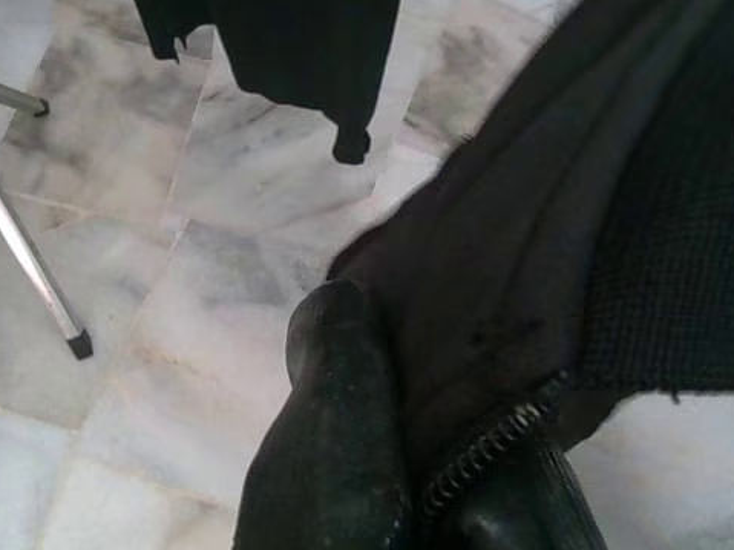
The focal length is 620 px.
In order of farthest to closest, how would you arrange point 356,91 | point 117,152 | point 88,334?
point 117,152 > point 88,334 > point 356,91

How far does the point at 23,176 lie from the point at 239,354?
438 millimetres

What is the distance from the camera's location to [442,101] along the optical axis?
37.17 inches

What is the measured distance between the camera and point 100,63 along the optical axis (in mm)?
991

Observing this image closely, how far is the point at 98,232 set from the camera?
841mm

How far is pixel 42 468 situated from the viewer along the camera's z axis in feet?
2.274

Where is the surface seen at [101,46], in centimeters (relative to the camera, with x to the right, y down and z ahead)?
(-43.9, -37.7, 101.1)

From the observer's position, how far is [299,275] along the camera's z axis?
31.89 inches

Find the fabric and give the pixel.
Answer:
(613, 230)

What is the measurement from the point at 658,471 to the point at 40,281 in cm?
73.2

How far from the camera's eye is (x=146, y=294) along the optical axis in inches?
31.33

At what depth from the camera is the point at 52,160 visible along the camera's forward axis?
0.896 metres

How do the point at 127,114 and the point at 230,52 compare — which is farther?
the point at 127,114

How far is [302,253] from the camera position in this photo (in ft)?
2.706

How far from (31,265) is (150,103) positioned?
1.187 ft

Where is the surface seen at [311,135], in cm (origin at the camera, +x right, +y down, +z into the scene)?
(-8.2, -20.5, 91.9)

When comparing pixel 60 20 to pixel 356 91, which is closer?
pixel 356 91

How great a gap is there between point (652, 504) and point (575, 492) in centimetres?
70.4
